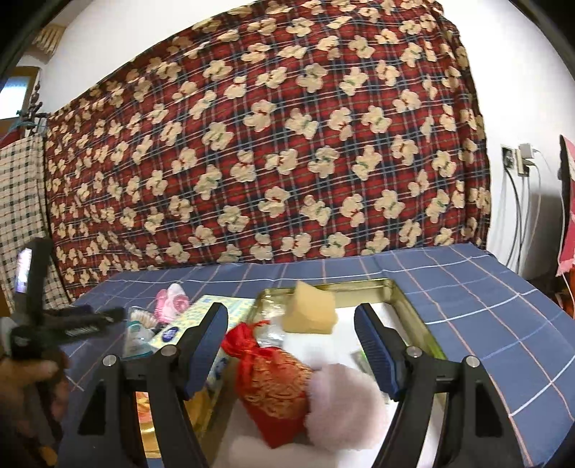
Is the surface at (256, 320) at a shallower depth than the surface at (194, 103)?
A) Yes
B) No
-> A) Yes
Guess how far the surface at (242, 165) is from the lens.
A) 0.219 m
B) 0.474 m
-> B) 0.474 m
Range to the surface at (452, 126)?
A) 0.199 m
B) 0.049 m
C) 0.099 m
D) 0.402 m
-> D) 0.402 m
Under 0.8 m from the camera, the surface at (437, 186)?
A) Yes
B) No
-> A) Yes
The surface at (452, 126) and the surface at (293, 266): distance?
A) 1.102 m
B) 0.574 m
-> B) 0.574 m
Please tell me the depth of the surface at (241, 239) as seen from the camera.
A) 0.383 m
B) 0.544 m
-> B) 0.544 m
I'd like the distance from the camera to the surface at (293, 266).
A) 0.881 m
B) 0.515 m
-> B) 0.515 m
